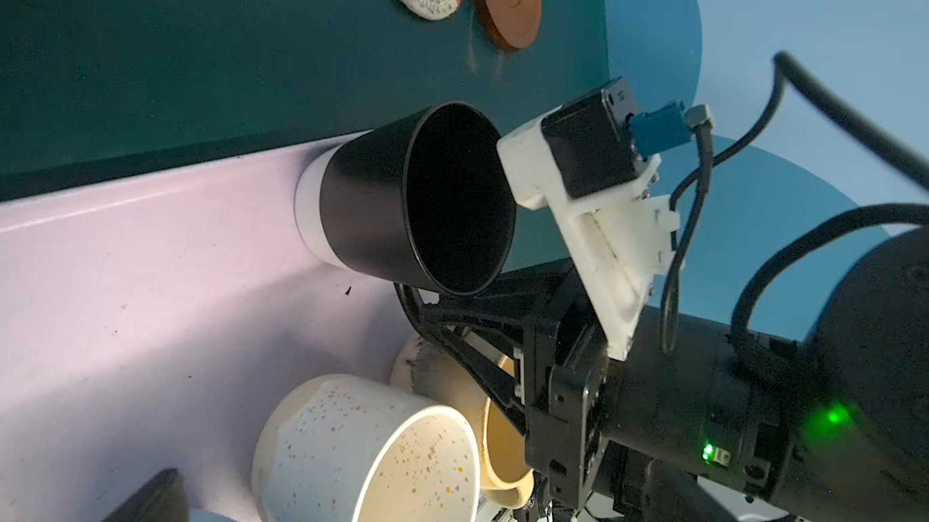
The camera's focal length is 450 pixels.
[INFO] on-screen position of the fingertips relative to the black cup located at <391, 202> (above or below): below
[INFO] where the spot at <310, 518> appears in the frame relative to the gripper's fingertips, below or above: below
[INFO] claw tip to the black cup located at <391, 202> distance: 0.126 m
